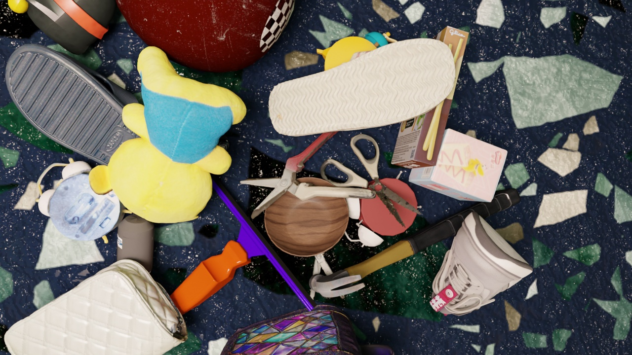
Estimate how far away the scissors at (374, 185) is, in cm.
64.5
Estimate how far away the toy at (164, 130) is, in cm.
55.5
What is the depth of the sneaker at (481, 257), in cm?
59.7
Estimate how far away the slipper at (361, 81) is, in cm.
62.7
